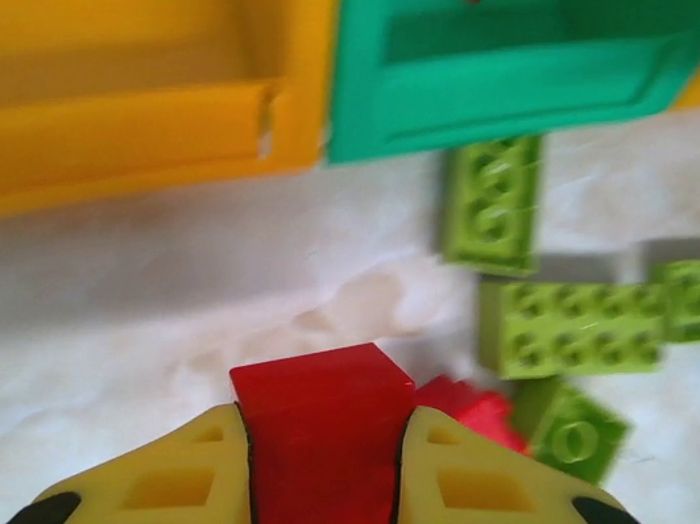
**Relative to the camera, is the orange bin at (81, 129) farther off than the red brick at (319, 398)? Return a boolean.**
True

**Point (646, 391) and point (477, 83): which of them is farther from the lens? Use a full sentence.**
Comparing point (646, 391) with point (477, 83), the object at greater depth is point (646, 391).

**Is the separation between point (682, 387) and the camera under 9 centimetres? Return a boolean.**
False

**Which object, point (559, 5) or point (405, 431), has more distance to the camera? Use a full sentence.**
Between point (559, 5) and point (405, 431), the object deeper in the scene is point (559, 5).

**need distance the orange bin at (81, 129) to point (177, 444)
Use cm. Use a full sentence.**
From the orange bin at (81, 129) to point (177, 444) it is 8.0 centimetres.

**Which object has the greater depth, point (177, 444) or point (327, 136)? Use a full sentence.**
Of point (177, 444) and point (327, 136), the camera is farther from point (327, 136).

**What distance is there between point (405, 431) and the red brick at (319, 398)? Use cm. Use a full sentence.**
From point (405, 431) to the red brick at (319, 398) it is 1.5 centimetres.

